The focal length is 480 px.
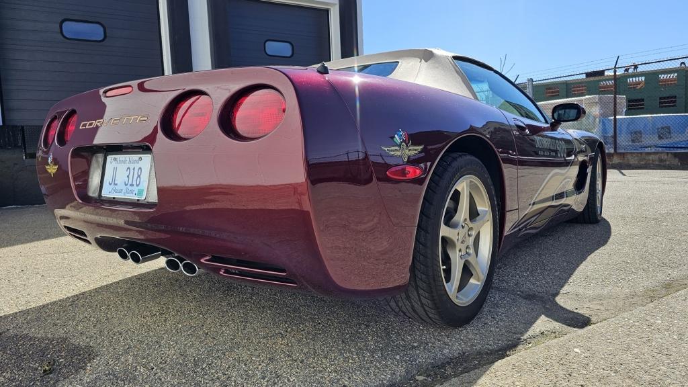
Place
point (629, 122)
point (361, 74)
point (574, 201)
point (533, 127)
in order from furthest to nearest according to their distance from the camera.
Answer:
point (629, 122), point (574, 201), point (533, 127), point (361, 74)

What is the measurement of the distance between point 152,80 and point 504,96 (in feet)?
6.31

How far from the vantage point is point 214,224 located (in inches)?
58.8

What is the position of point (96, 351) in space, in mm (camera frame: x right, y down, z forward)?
(-894, 569, 1723)

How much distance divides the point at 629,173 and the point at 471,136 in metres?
8.63

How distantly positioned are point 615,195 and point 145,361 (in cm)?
582

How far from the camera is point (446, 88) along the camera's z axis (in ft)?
7.43

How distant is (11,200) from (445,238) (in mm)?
6323

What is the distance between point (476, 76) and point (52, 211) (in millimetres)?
2217

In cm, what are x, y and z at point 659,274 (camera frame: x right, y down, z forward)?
(167, 43, 253)

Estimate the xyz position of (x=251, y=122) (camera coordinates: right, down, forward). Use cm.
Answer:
(-29, -22, 147)

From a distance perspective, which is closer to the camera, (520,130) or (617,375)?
(617,375)

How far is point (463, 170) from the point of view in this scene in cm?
182

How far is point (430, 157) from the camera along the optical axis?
5.44ft

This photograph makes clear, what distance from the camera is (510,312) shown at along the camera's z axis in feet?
6.67

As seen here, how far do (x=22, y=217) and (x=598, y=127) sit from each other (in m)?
11.3

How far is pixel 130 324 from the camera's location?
1.97 m

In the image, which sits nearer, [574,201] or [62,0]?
[574,201]

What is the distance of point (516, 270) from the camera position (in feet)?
8.80

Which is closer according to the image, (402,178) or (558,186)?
(402,178)

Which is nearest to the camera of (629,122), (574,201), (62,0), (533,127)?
(533,127)

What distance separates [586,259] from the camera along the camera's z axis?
9.54ft

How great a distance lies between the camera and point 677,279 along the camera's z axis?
95.7 inches
